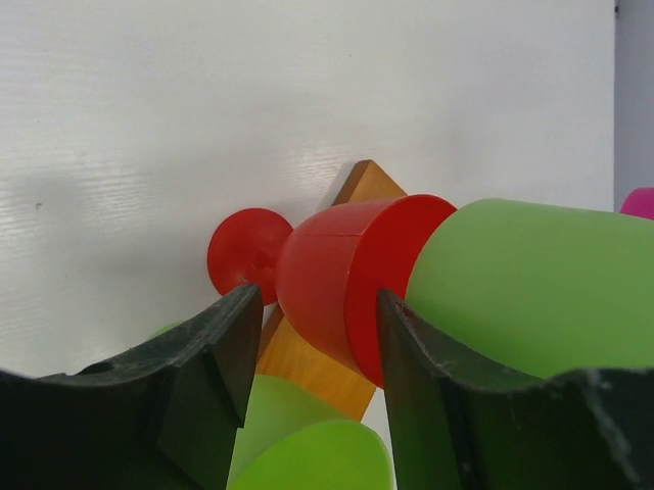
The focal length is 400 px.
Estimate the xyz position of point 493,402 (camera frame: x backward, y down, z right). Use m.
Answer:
(-0.045, 0.017, 0.018)

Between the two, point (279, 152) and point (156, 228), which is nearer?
point (156, 228)

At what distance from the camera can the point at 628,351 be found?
93 millimetres

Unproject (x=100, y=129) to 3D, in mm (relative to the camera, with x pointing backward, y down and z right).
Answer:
(-238, -72, -139)

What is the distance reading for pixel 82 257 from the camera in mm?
239

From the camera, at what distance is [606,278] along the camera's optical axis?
10.2 cm

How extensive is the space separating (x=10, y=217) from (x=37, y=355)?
0.081 meters

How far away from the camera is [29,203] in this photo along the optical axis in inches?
8.76

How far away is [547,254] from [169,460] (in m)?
0.107

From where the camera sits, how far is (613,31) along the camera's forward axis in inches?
22.94

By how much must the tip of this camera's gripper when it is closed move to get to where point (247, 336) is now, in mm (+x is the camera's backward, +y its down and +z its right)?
(25, 11, -22)

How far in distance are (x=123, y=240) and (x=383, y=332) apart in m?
0.197

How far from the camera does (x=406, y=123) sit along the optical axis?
372 millimetres

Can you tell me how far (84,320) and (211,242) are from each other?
0.091m

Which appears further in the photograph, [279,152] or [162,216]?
[279,152]

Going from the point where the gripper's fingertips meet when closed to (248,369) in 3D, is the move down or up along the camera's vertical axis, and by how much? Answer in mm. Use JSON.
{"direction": "down", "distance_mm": 22}

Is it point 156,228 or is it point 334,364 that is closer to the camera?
point 156,228

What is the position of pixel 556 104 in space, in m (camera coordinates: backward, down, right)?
(-0.513, -0.187, 0.292)

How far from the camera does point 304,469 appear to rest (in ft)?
0.478

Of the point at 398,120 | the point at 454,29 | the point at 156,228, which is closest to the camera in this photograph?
the point at 156,228

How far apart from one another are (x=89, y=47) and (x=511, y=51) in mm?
424

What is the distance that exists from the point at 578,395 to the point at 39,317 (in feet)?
0.905

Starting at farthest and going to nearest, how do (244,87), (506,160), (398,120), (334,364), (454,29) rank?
(506,160)
(454,29)
(398,120)
(334,364)
(244,87)

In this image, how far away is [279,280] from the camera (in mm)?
201

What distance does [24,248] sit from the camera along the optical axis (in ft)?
0.731

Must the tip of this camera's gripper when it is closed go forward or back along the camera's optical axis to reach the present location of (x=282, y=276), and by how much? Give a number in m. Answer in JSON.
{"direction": "forward", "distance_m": 0.046}

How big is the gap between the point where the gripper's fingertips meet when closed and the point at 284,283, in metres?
0.047
